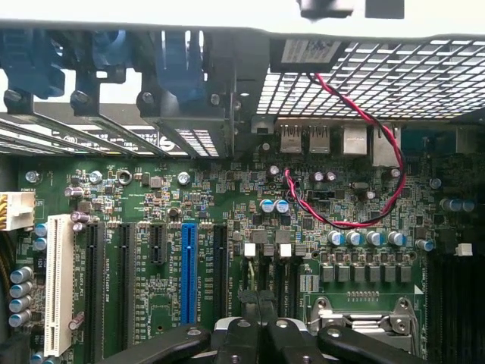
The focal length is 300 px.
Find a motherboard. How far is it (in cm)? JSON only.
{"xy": [165, 244], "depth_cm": 19.7}
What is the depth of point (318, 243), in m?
0.202
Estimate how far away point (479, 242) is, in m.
0.194
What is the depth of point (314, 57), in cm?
6.7
